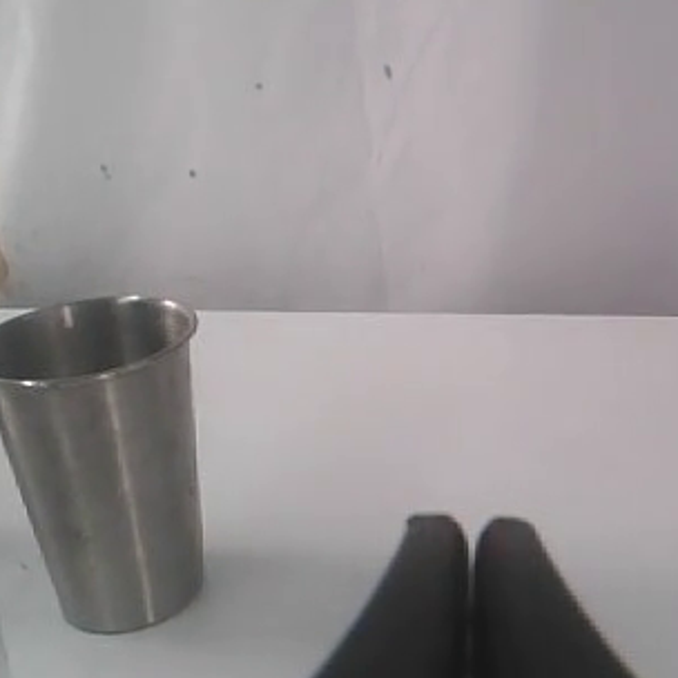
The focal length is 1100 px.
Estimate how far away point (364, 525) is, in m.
0.50
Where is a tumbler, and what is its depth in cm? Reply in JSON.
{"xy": [97, 460], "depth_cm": 38.4}
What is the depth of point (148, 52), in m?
0.83
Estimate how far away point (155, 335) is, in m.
0.42
